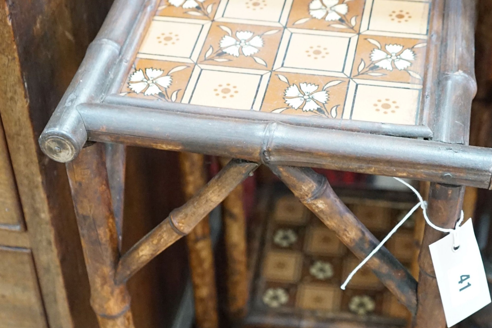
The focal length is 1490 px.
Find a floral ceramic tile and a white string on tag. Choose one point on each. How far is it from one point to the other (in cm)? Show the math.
Floral ceramic tile: pixel (287, 36), depth ≈ 110.9 cm
White string on tag: pixel (401, 223), depth ≈ 108.5 cm
Difference in the image plane ≈ 16.2 cm
Depth difference = 110.9 − 108.5 = 2.4 cm
Total distance = √(difference in the image plane² + depth difference²) = √(16.2² + 2.4²) = 16.4 cm
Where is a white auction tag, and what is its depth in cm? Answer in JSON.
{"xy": [460, 273], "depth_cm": 107.1}
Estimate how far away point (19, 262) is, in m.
1.21
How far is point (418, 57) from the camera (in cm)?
108.6
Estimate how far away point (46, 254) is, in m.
1.20
